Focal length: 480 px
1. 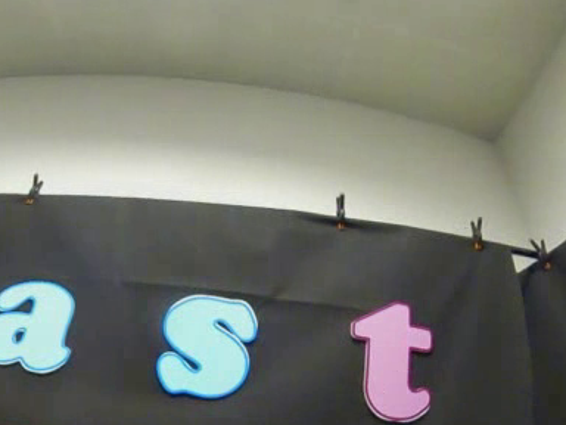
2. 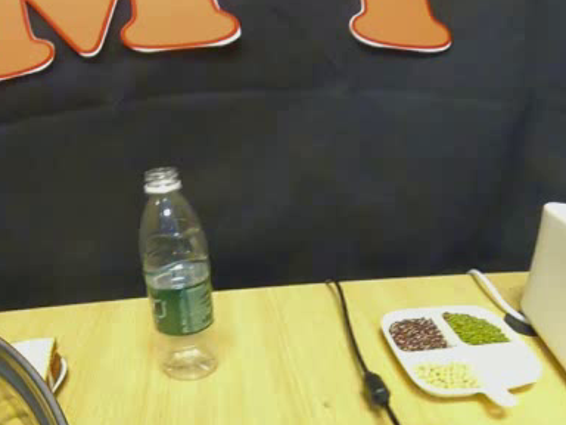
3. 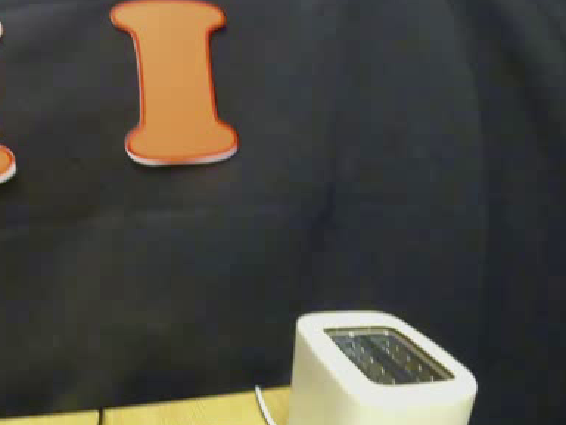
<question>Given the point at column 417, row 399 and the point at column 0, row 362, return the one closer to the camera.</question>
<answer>The point at column 417, row 399</answer>
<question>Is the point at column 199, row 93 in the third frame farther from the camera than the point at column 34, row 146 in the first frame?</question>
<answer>No</answer>
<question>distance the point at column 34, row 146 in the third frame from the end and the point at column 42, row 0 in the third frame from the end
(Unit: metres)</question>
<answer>0.87 m</answer>
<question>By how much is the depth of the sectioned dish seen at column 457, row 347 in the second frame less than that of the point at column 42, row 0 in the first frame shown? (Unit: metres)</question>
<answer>1.43 m</answer>
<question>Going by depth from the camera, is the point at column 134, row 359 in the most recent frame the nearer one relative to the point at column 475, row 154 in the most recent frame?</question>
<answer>Yes</answer>
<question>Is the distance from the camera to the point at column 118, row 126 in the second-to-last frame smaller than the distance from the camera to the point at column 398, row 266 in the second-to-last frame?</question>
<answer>Yes</answer>
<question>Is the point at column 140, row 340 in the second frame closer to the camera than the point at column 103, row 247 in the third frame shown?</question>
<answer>Yes</answer>
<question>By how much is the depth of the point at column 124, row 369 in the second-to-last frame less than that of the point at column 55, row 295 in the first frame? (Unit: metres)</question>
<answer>0.36 m</answer>
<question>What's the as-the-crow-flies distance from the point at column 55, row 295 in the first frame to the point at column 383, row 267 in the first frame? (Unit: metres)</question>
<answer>0.66 m</answer>
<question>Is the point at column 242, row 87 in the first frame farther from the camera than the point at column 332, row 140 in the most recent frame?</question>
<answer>Yes</answer>
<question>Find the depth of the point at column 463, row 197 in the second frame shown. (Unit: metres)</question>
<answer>0.70 m</answer>
